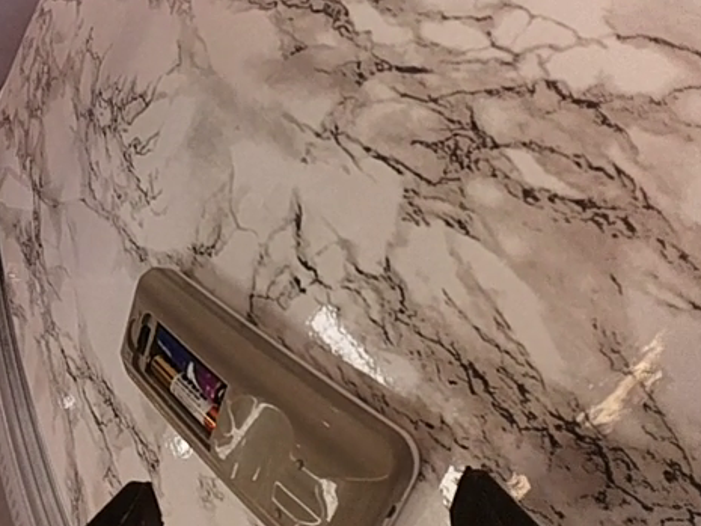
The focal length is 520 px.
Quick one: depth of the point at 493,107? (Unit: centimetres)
12.8 centimetres

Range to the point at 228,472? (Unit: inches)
5.6 inches

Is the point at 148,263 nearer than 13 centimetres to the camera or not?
nope

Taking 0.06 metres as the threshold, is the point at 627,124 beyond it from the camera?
yep

